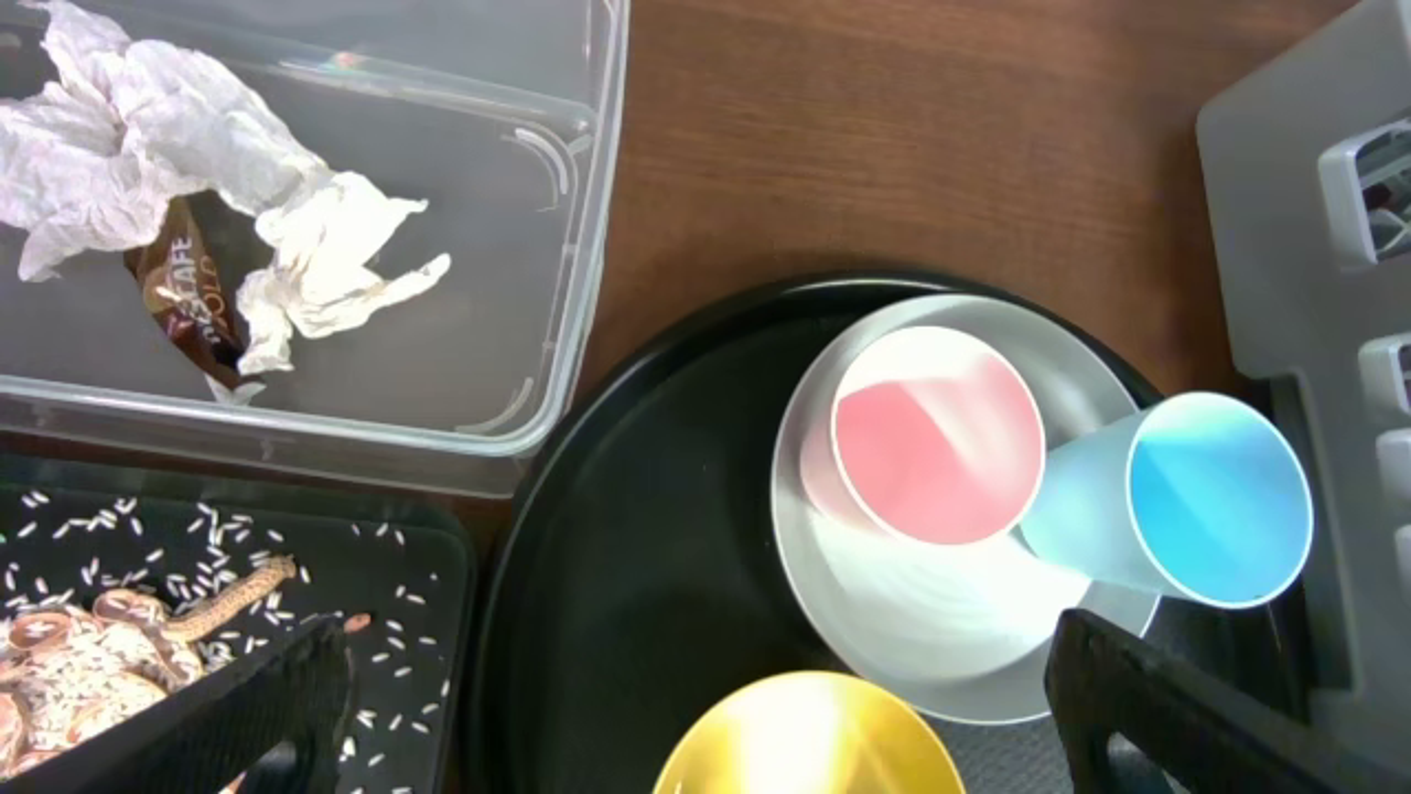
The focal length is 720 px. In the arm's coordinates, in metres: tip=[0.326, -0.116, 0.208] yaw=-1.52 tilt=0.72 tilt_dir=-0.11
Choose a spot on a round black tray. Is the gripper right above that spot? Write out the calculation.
Round black tray: pixel (644, 616)
Going straight down, the gripper lands at: (627, 604)
Offset right in the picture ≈ 0.008 m
Offset up in the picture ≈ -0.004 m
Picture right, in the arm's axes = (cos(yaw), sin(yaw)) = (cos(-1.52), sin(-1.52)) = (0.051, -0.999)
Picture up, in the arm's axes = (-sin(yaw), cos(yaw)) = (0.999, 0.051)
Move = offset right × picture right + offset up × picture up = 0.008 × (0.051, -0.999) + (-0.004) × (0.999, 0.051) = (-0.004, -0.008) m
New position = tip + move = (0.326, -0.116) + (-0.004, -0.008) = (0.322, -0.124) m
Distance to move = √((-0.004)² + (-0.008)²) = 0.009 m
Lined up (within 0.02 m)? 0.009 < 0.02, so yes
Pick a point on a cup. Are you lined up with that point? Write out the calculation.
Cup: pixel (1222, 477)
Going straight down, the gripper lands at: (627, 604)
Offset right in the picture ≈ 0.228 m
Offset up in the picture ≈ 0.052 m
Picture right, in the arm's axes = (cos(yaw), sin(yaw)) = (cos(-1.52), sin(-1.52)) = (0.051, -0.999)
Picture up, in the arm's axes = (-sin(yaw), cos(yaw)) = (0.999, 0.051)
Move = offset right × picture right + offset up × picture up = 0.228 × (0.051, -0.999) + 0.052 × (0.999, 0.051) = (0.064, -0.225) m
New position = tip + move = (0.326, -0.116) + (0.064, -0.225) = (0.390, -0.341) m
Distance to move = √(0.064² + (-0.225)²) = 0.234 m
Lined up (within 0.02 m)? 0.234 ≥ 0.02, so no
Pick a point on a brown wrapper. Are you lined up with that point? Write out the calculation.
Brown wrapper: pixel (173, 265)
Going straight down, the gripper lands at: (627, 604)
Offset right in the picture ≈ -0.180 m
Offset up in the picture ≈ 0.124 m
Picture right, in the arm's axes = (cos(yaw), sin(yaw)) = (cos(-1.52), sin(-1.52)) = (0.051, -0.999)
Picture up, in the arm's axes = (-sin(yaw), cos(yaw)) = (0.999, 0.051)
Move = offset right × picture right + offset up × picture up = -0.180 × (0.051, -0.999) + 0.124 × (0.999, 0.051) = (0.115, 0.186) m
New position = tip + move = (0.326, -0.116) + (0.115, 0.186) = (0.441, 0.070) m
Distance to move = √(0.115² + 0.186²) = 0.219 m
Lined up (within 0.02 m)? 0.219 ≥ 0.02, so no
